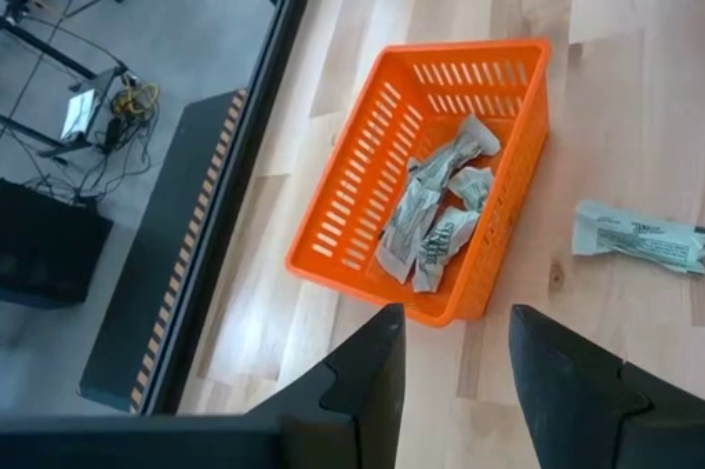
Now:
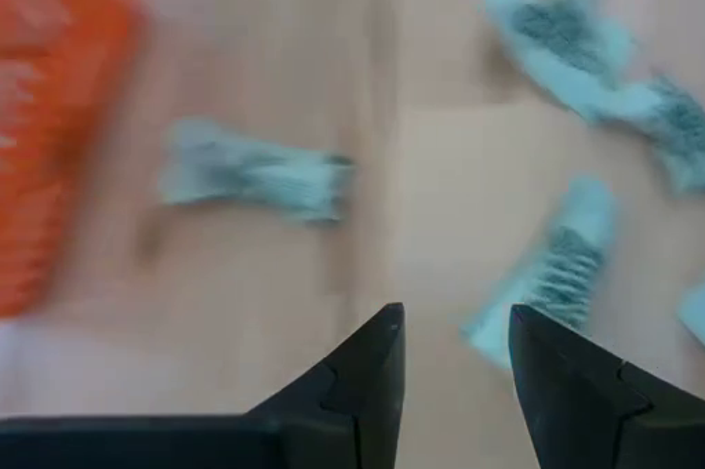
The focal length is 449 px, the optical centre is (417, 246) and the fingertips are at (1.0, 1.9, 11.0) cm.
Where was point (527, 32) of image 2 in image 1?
out of view
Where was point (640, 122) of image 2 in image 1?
out of view
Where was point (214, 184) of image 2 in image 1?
[606, 244]
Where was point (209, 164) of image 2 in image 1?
[602, 231]
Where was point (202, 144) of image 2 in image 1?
[597, 217]
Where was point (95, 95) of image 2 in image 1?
[523, 185]
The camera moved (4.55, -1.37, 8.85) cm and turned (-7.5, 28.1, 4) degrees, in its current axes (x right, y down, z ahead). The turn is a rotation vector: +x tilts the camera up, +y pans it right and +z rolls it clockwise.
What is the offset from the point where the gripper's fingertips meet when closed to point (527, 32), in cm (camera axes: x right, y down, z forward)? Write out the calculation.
In image 1: out of view, so can't triangulate
Depth by eye ~ 14.5 cm
Right of the camera = (x - centre x) * depth / focal length = (527 - 417) * 14.5 / 449 = 3.6 cm
Down from the camera = (y - centre y) * depth / focal length = (32 - 246) * 14.5 / 449 = -6.9 cm
From the fingertips = (right, down, depth) - fingertips = (3.6, -6.9, 14.5) - (1.0, 1.9, 11.0) = (2.6, -8.8, 3.5) cm
Between the fingers? no
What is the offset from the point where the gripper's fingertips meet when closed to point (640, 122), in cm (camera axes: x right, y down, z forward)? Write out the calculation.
In image 1: out of view, so can't triangulate
Depth by eye ~ 13.9 cm
Right of the camera = (x - centre x) * depth / focal length = (640 - 417) * 13.9 / 449 = 6.9 cm
Down from the camera = (y - centre y) * depth / focal length = (122 - 246) * 13.9 / 449 = -3.8 cm
From the fingertips = (right, down, depth) - fingertips = (6.9, -3.8, 13.9) - (1.0, 1.9, 11.0) = (5.9, -5.7, 2.9) cm
Between the fingers? no
